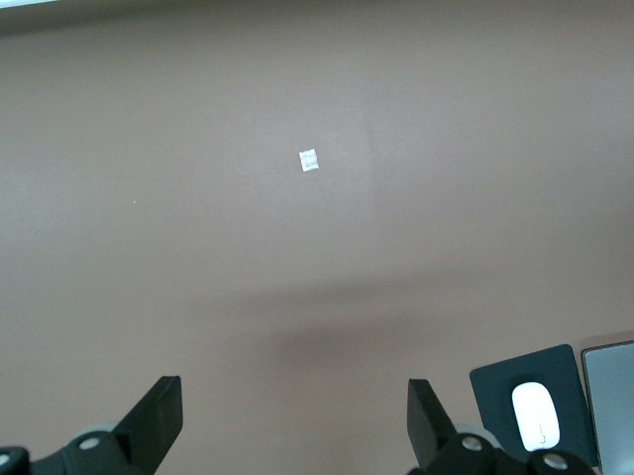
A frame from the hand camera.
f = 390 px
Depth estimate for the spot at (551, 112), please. About 55.8 centimetres
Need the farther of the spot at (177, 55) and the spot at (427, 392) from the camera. The spot at (177, 55)
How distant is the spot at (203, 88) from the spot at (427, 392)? About 56.6 centimetres
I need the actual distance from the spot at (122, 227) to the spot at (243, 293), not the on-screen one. About 21.7 centimetres
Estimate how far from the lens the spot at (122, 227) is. About 59.9 centimetres
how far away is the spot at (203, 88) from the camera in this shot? About 57.5 centimetres
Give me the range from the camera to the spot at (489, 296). About 58.6 centimetres
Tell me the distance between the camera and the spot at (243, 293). About 60.1 centimetres
